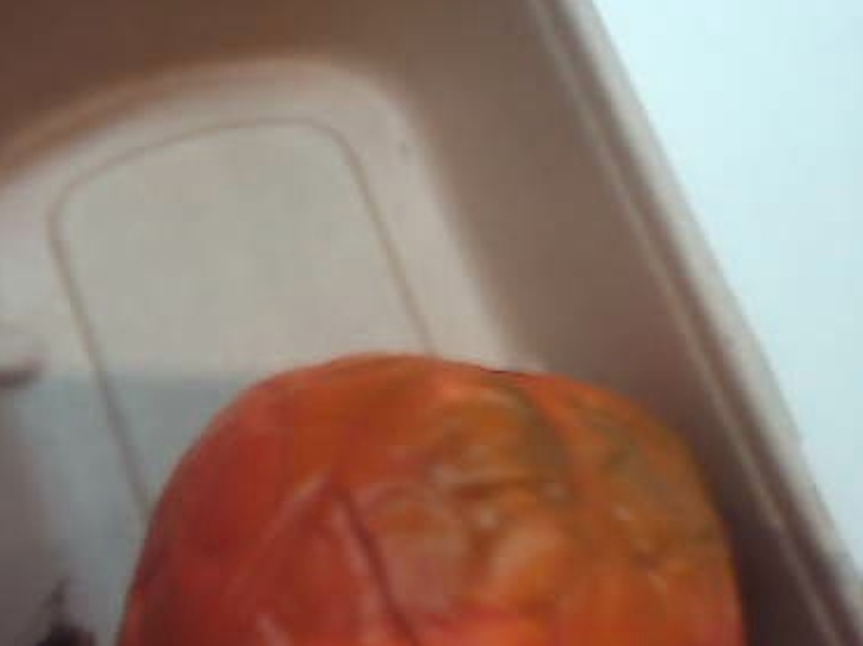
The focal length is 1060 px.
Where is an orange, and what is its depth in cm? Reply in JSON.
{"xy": [432, 579], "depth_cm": 9.5}
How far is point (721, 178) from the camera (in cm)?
20.4
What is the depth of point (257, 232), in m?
0.18
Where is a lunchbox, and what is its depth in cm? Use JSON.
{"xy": [672, 264], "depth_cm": 14.4}
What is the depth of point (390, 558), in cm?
9.5
